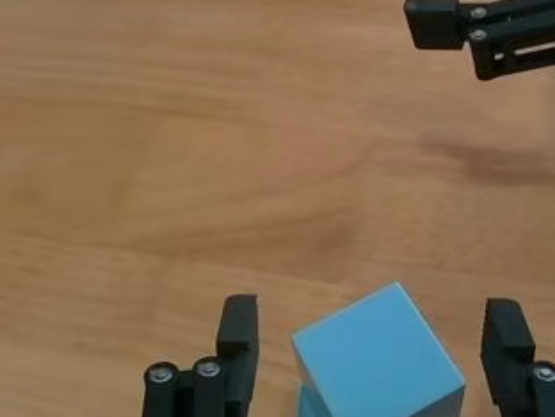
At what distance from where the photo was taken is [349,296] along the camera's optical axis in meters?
0.272

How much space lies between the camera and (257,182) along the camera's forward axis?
0.310 metres

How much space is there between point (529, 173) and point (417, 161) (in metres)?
0.048

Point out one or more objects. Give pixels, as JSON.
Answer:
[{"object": "matte light blue cube", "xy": [378, 366]}]

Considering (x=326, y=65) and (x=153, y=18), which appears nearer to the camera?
(x=326, y=65)

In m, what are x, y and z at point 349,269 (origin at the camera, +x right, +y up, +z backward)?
(0.029, -0.024, -0.278)

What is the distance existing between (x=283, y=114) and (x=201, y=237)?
7.4 cm

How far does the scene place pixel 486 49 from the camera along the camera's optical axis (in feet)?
0.693

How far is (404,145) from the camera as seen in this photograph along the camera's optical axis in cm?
30.9

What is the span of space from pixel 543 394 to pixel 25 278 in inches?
8.81

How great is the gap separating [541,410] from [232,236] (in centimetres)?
17.6

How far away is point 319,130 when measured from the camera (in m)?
0.322

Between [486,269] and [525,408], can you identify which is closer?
[525,408]

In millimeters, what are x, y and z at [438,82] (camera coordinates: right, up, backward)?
(78, 60, -328)

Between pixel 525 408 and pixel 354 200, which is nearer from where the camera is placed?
pixel 525 408

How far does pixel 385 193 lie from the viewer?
296 mm

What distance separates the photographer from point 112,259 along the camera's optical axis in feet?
0.981

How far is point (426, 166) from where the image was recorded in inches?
11.86
